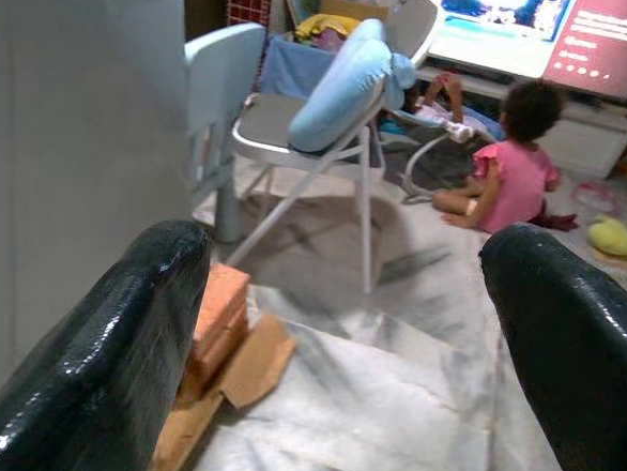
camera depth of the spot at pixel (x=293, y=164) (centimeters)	101.0
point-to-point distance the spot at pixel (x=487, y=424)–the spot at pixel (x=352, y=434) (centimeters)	31.4
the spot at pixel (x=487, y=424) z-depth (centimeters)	97.4
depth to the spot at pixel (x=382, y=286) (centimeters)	127.6
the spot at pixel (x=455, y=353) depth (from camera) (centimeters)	111.8
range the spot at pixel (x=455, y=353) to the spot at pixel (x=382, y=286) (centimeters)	27.4
